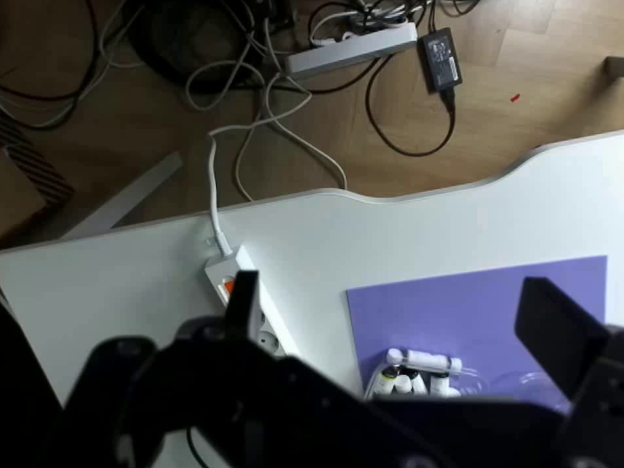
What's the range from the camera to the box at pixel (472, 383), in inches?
27.1 inches
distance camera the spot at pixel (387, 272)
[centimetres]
62.8 centimetres
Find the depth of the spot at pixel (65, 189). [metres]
1.338 metres
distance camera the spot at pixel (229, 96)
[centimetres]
126.0 centimetres
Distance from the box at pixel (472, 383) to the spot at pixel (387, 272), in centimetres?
21.7 centimetres
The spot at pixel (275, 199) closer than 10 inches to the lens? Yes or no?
no
